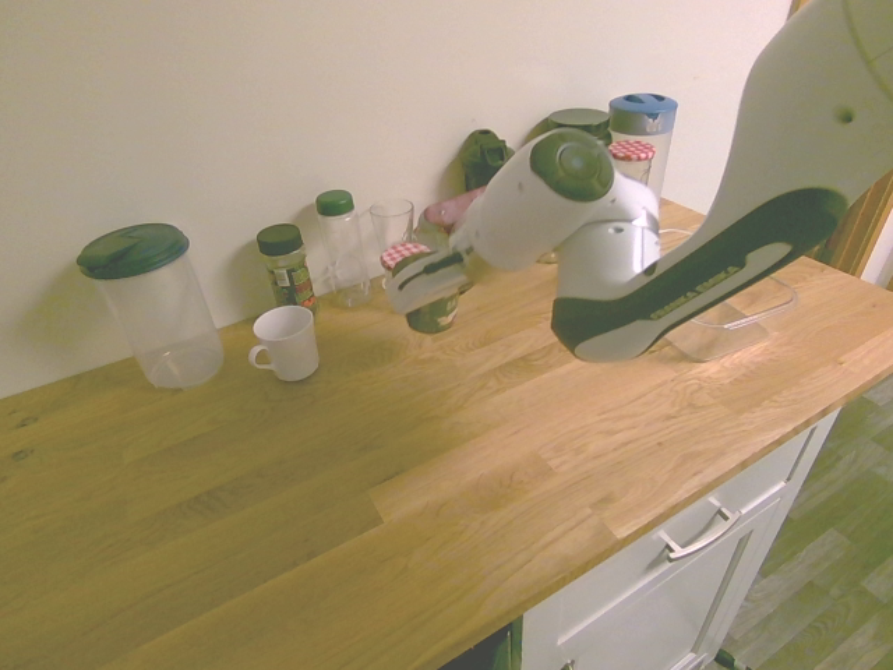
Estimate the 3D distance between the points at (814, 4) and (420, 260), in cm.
36.4
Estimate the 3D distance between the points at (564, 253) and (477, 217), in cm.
9.0
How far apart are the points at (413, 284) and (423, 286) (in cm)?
1.2
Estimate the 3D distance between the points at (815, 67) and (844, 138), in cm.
4.3
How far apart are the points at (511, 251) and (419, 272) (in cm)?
9.6
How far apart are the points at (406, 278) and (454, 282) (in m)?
0.076
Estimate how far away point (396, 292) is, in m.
0.595
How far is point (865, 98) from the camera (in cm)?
29.6
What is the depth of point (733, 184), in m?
0.353
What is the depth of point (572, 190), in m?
0.437
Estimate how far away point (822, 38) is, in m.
0.303
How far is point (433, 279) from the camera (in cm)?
56.5
